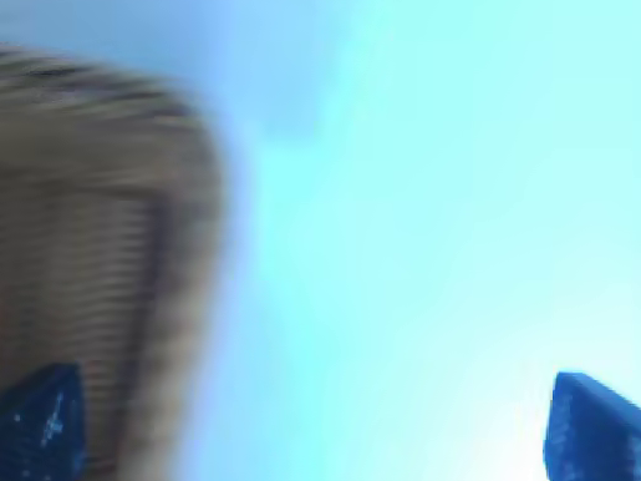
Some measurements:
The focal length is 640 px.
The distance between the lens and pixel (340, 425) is 0.273 metres.
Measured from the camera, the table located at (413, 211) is 0.270 metres away.
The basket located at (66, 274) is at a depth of 0.262 metres.
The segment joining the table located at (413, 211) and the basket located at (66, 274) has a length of 0.146 metres.
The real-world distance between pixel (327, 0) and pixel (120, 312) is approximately 0.154 metres.
